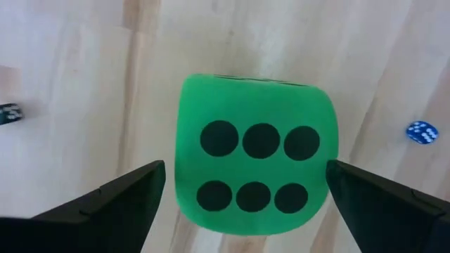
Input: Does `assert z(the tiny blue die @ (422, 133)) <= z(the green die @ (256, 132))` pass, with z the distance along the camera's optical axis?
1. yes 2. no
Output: 2. no
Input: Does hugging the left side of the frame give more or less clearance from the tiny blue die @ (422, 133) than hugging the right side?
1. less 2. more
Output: 2. more
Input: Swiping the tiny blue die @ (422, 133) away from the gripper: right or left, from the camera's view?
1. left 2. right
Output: 2. right
